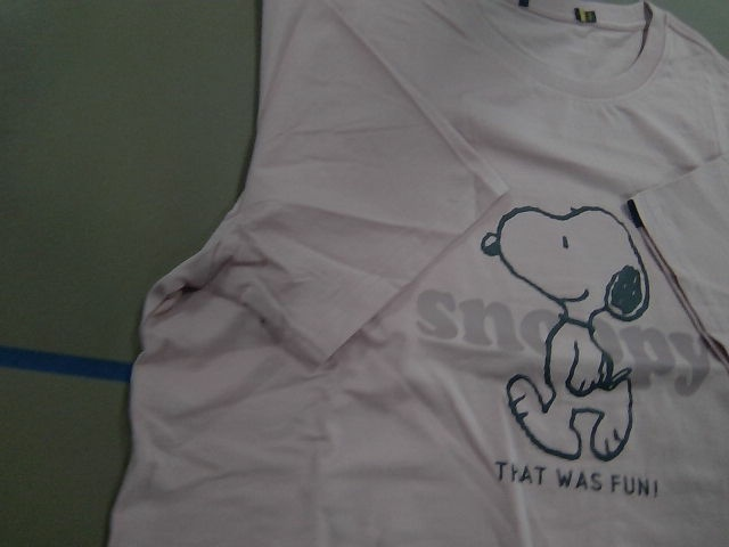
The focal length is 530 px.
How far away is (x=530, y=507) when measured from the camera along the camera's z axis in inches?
11.73

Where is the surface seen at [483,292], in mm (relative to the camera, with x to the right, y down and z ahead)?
(73, 10, 326)

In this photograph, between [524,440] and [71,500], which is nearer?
[71,500]

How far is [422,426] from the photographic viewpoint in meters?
0.294

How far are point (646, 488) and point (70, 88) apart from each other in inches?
16.16

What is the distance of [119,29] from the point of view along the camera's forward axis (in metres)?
0.316

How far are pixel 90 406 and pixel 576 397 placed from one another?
0.272 m

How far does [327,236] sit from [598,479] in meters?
0.215

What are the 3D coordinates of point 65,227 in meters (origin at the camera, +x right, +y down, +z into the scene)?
(-0.158, -0.026, 0.279)

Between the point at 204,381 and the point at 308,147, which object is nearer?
the point at 204,381

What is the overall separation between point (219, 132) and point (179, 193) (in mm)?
45

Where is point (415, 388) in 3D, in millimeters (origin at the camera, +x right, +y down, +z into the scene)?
(28, 63, 299)

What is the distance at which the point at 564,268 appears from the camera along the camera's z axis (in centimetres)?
34.6

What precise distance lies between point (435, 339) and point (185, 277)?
145mm

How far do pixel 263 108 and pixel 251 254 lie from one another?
95mm

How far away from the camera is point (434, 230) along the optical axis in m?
0.330

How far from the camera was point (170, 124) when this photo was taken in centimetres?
30.8

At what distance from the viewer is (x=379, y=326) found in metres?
0.304

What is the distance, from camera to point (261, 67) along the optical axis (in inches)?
13.04

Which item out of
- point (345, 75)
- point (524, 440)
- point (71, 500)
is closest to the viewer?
point (71, 500)

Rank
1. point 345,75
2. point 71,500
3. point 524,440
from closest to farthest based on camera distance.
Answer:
point 71,500, point 524,440, point 345,75

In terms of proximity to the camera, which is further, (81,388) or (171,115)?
(171,115)

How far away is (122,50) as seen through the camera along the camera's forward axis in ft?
1.025
